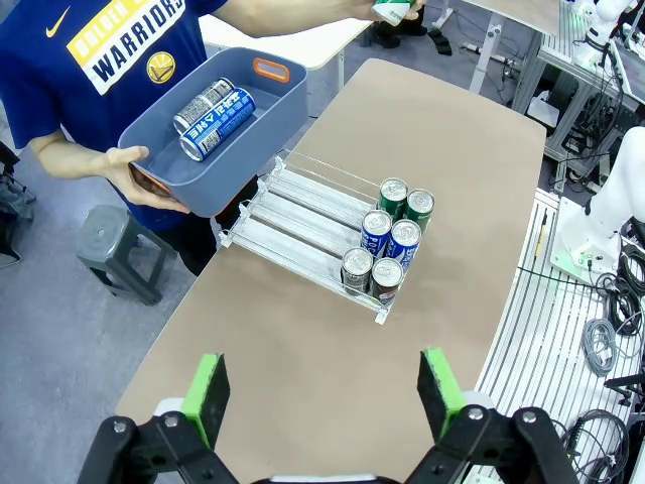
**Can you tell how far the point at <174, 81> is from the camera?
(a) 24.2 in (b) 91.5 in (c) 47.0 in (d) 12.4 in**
a

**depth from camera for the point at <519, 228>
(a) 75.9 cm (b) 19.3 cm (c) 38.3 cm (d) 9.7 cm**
a

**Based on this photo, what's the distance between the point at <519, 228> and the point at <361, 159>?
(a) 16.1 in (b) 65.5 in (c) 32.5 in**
a

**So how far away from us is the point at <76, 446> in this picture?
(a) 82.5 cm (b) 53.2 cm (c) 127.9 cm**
c

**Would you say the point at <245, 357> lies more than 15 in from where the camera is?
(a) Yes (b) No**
a

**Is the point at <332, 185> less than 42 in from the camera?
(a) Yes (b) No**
a

